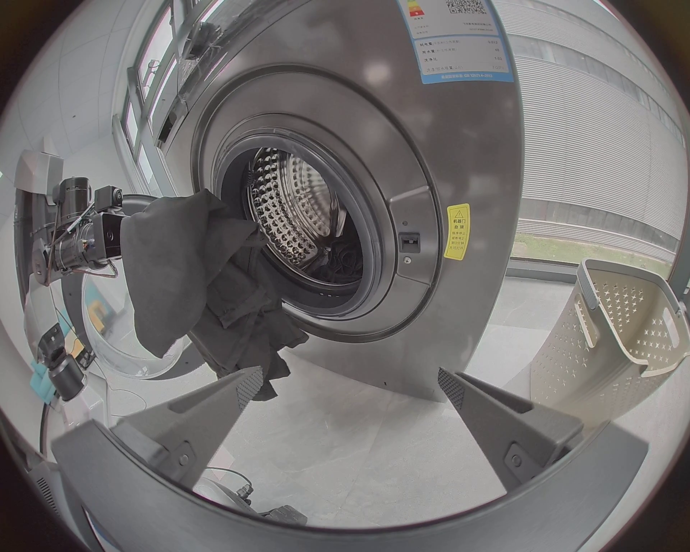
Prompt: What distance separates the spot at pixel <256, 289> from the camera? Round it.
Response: About 0.25 m.

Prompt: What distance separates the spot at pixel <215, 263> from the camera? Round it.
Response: About 0.18 m.

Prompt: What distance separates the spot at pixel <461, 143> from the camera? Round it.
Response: About 0.10 m.

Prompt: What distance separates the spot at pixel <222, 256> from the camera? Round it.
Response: About 0.19 m.

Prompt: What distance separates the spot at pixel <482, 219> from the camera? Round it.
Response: About 0.13 m.

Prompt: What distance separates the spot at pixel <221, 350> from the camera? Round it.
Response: About 0.22 m.

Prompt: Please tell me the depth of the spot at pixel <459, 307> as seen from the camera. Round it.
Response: About 0.20 m.

